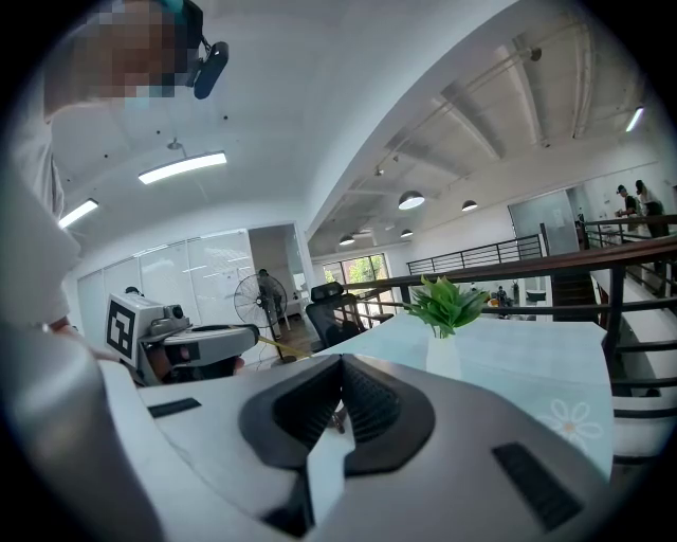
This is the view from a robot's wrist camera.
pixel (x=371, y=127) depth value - 1.0 meters
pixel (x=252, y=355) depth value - 2.3 meters
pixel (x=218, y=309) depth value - 2.2 meters
